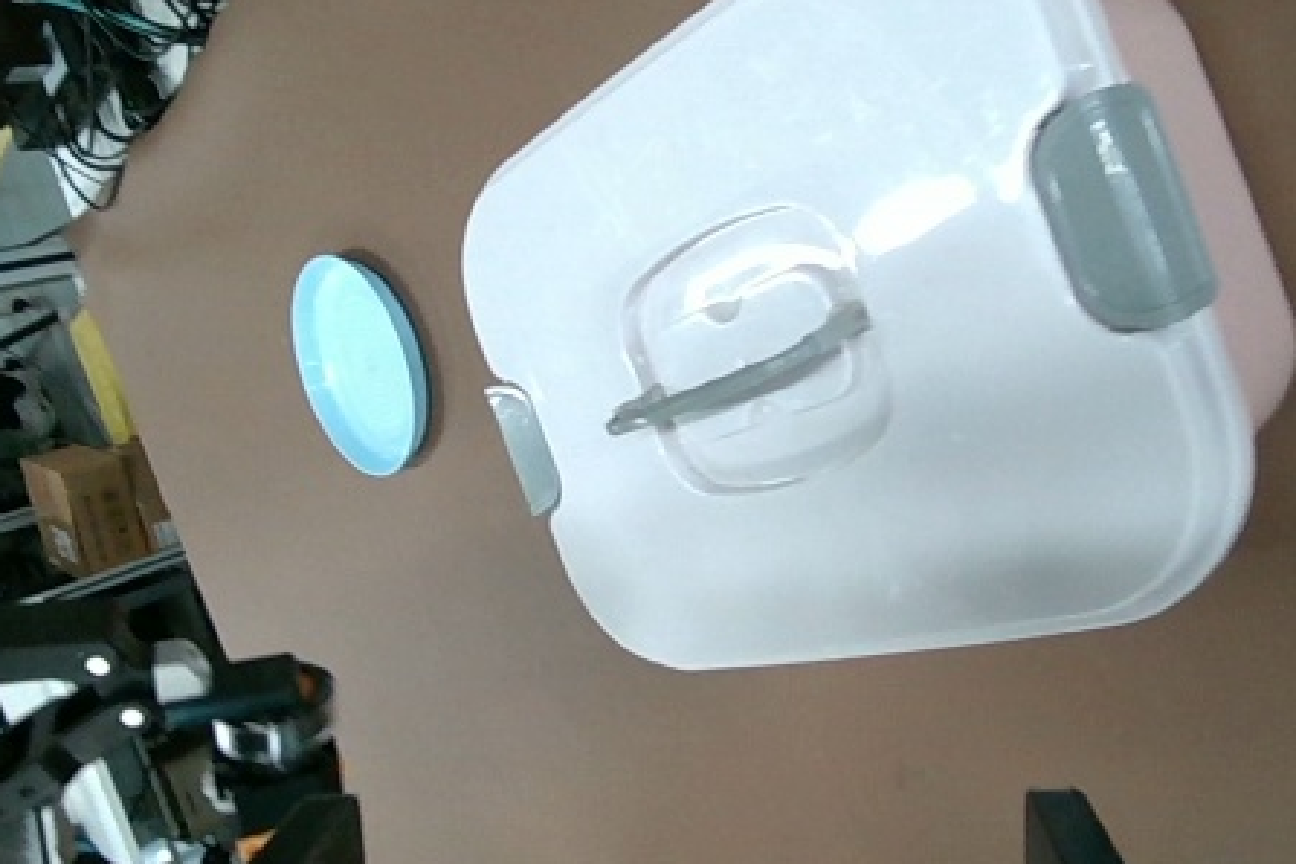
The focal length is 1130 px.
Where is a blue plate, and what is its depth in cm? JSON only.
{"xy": [360, 358], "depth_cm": 91.1}
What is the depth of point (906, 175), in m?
0.35
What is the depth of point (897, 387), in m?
0.37
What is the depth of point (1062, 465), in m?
0.34
